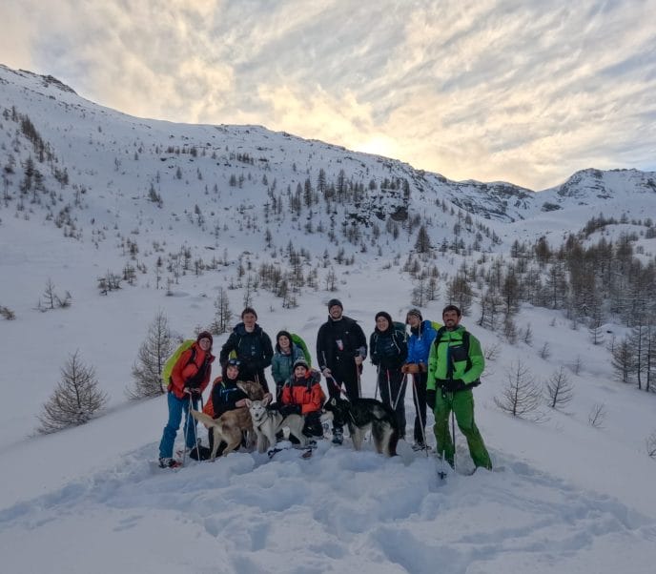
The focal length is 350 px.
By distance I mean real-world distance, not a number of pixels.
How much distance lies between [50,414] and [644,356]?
2156 cm

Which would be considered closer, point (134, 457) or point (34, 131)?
point (134, 457)

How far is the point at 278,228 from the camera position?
36.1m

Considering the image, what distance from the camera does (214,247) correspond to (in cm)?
2944

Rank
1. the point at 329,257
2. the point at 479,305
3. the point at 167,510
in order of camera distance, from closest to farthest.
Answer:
1. the point at 167,510
2. the point at 479,305
3. the point at 329,257

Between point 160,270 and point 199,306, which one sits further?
point 160,270

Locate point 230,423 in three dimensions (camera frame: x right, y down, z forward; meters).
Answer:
(-1.42, 1.98, 5.12)

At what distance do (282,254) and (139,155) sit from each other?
24.1 metres

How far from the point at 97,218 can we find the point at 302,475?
99.2 ft

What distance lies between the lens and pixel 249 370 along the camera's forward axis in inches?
224

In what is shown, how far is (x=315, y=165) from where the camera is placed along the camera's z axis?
2087 inches

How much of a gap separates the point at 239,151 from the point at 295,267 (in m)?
33.1

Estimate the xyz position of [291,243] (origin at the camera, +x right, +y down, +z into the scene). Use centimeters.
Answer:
(-347, -411, 3350)

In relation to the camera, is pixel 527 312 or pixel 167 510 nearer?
pixel 167 510

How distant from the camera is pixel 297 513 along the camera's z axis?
3.68 metres

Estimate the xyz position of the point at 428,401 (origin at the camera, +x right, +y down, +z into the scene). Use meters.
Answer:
(1.39, 1.59, 4.90)

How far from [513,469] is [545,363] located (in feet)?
40.8

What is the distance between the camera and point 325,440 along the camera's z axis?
17.5 ft

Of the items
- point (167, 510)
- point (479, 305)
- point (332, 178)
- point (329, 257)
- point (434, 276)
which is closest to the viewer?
point (167, 510)

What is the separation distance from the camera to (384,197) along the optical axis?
4362 centimetres

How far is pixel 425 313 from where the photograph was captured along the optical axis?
1814cm

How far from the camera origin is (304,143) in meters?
67.2

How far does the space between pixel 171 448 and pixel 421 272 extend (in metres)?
23.2
